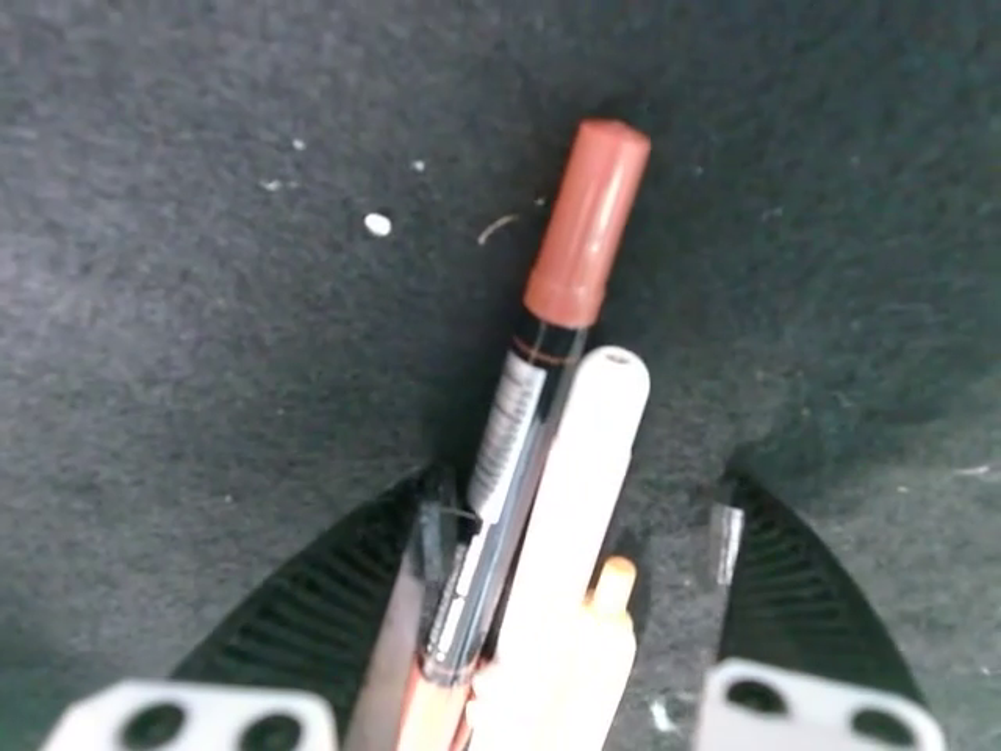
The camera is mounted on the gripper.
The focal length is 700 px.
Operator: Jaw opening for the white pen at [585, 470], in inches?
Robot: 0.5 in
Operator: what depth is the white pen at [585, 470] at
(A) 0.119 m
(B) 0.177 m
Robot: (A)
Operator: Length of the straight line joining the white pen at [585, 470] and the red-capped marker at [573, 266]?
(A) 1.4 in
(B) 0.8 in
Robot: (A)
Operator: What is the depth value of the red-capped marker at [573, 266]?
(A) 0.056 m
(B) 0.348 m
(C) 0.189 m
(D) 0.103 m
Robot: (D)
